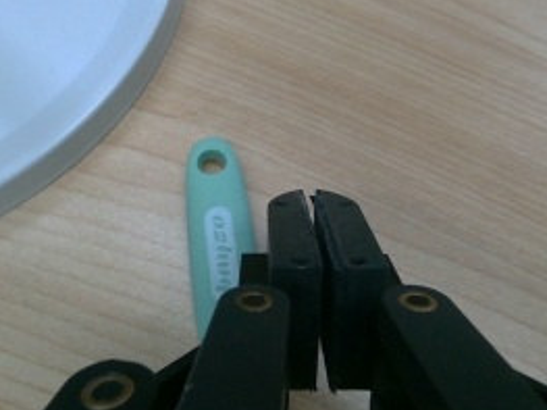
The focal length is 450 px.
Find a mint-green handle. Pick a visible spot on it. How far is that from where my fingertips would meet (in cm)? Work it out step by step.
Where the fingertips would meet: pixel (307, 225), depth: about 11.2 cm
Mint-green handle: pixel (217, 229), depth: about 11.7 cm
Ahead = object depth - fingertip depth = 11.7 - 11.2 = 0.5 cm
Right of the fingertips: about -2.3 cm
Down from the fingertips: about 0.1 cm
Total distance = sqrt(ahead^2 + right^2 + down^2) = sqrt(0.5^2 + (-2.3)^2 + 0.1^2) = 2.4 cm
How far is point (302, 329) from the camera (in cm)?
7.6
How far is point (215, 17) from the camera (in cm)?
15.1
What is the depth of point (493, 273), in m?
0.123
